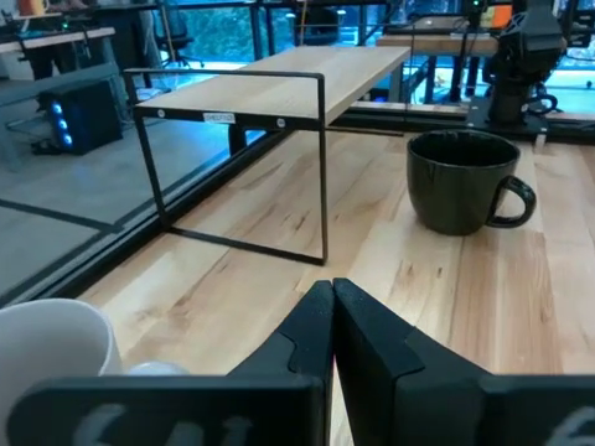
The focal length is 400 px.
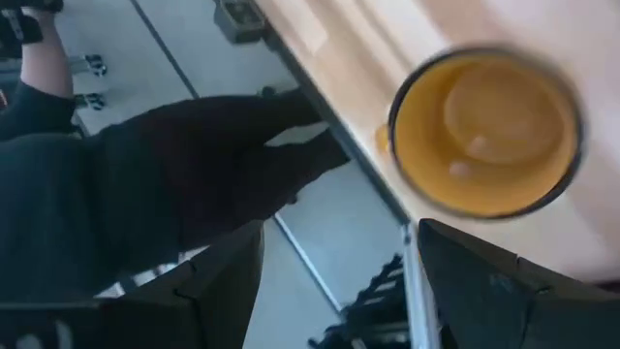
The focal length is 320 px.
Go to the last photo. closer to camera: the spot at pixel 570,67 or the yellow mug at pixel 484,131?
The spot at pixel 570,67.
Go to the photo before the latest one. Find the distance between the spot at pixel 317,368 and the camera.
~2.4 inches.
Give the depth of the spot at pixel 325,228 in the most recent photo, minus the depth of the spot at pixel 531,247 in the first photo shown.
53.6 inches.
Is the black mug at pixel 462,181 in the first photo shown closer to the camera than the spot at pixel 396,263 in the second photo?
Yes.
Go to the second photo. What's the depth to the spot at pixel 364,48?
~12.7 inches.
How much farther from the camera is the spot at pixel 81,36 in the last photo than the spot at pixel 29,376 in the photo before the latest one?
113.0 inches.
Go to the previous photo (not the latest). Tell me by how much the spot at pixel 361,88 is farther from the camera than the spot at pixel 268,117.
~3.1 inches.
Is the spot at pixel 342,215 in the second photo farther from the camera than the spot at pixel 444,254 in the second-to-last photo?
Yes.
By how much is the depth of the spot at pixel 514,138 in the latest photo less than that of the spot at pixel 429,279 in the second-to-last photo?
4.5 inches.
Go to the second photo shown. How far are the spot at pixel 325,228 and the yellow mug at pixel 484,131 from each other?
~60.5 inches.
